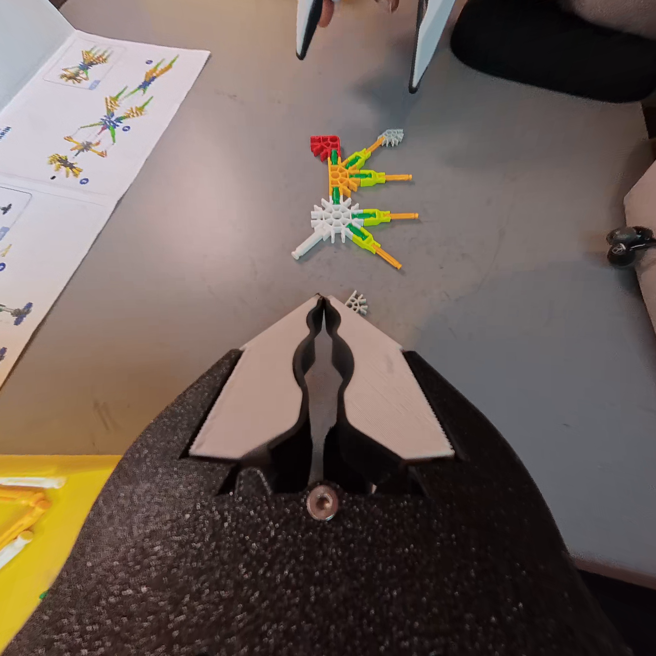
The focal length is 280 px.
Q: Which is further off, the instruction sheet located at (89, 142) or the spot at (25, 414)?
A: The instruction sheet located at (89, 142), it's more distant.
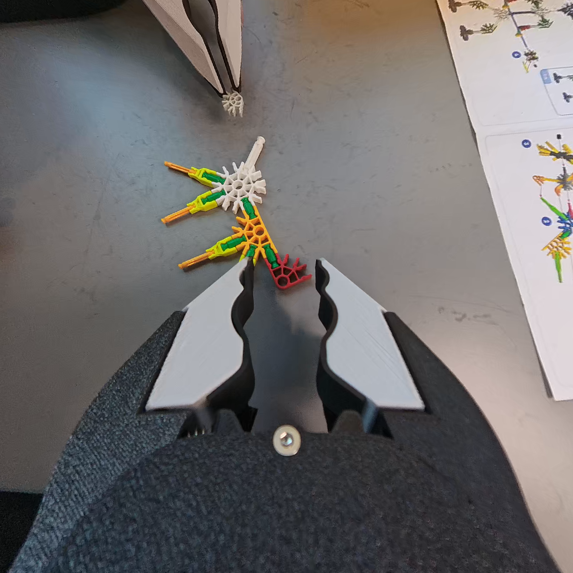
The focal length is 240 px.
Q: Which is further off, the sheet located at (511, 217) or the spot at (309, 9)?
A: The spot at (309, 9), it's more distant.
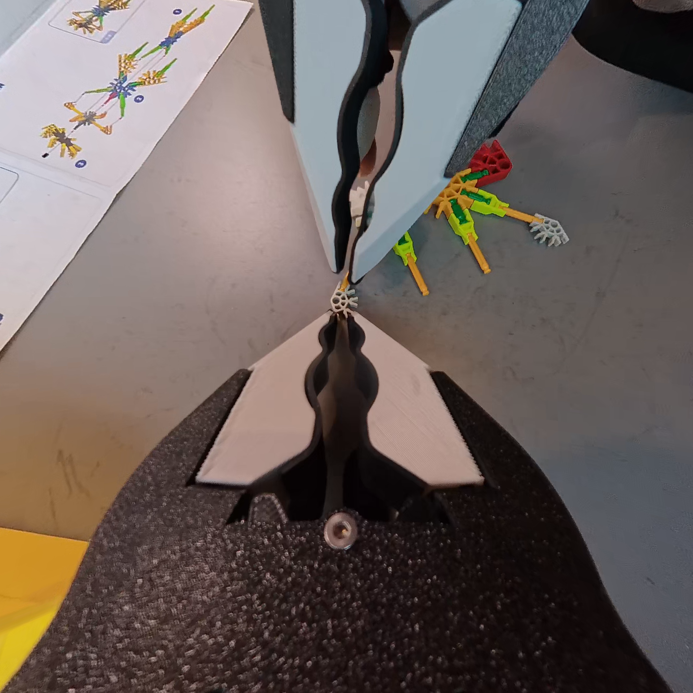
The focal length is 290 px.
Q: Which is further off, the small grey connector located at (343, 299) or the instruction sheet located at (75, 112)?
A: The instruction sheet, it's more distant.
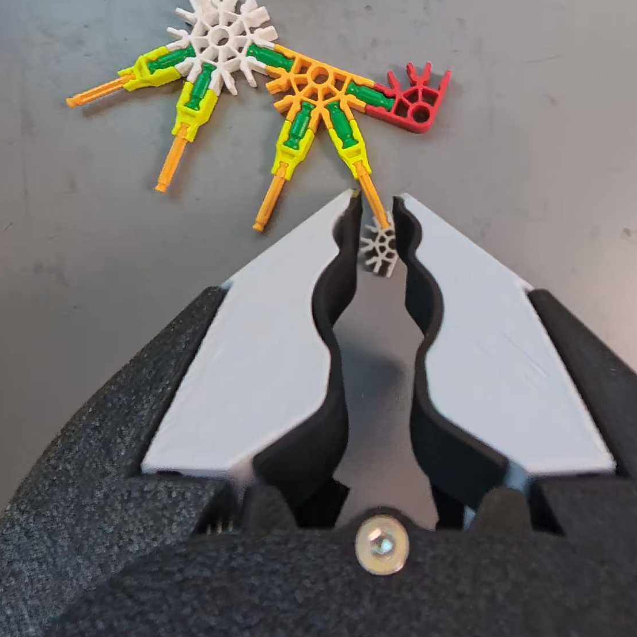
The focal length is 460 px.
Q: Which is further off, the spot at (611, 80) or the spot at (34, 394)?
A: The spot at (34, 394), it's more distant.
